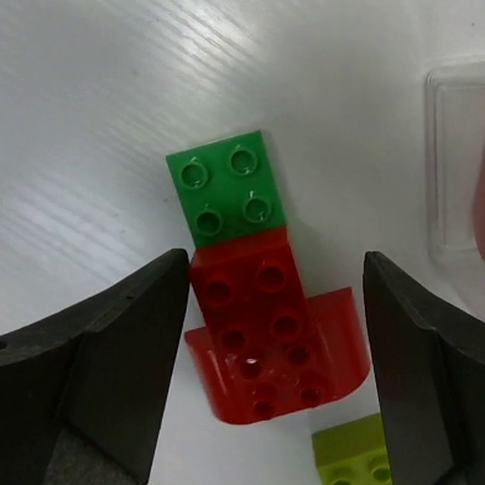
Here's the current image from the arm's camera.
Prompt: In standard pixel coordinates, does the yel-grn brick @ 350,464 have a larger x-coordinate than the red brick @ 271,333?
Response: yes

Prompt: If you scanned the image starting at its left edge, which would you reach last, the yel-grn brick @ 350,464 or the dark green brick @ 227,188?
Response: the yel-grn brick

